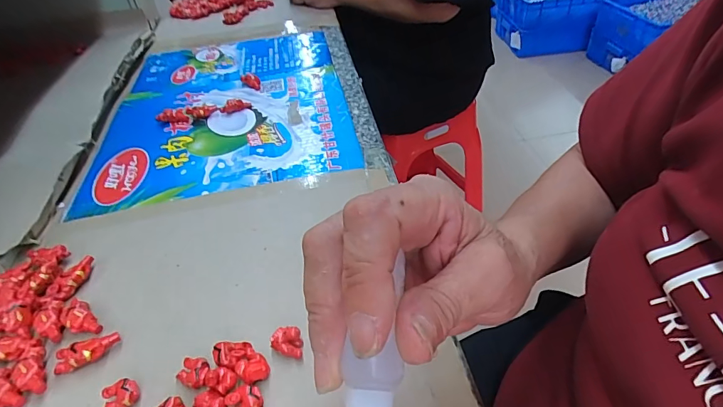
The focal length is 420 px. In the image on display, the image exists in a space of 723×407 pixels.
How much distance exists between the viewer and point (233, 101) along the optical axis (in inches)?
20.60

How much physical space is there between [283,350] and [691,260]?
0.228 metres

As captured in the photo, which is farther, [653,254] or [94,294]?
[94,294]

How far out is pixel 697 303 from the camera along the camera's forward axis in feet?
0.576

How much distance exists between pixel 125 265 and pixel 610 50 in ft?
7.220

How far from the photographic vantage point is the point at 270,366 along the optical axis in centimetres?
27.2

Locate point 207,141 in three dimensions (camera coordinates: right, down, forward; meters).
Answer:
(-0.178, -0.072, 0.484)

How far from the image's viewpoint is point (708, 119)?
0.628ft

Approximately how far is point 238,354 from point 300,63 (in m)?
0.466

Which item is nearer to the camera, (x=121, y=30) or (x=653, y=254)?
(x=653, y=254)

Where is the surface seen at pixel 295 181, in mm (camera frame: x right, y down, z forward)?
(-65, -22, 415)

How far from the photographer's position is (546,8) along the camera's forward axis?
205.3cm

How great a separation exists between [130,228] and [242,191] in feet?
0.340

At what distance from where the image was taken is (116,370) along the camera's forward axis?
10.97 inches

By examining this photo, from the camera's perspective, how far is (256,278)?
0.332 m

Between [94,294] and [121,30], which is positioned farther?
[121,30]

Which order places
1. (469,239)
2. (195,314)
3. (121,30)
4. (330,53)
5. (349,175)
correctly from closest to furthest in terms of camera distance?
(469,239), (195,314), (349,175), (330,53), (121,30)

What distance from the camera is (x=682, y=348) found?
18.1 centimetres

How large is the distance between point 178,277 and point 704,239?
33.6cm

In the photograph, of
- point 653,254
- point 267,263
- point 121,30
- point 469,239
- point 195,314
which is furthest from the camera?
point 121,30

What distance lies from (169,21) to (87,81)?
313 millimetres

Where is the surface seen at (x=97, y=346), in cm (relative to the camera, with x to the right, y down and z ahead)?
(-17.8, 9.6, 28.1)

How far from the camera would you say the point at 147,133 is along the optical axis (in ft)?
1.654
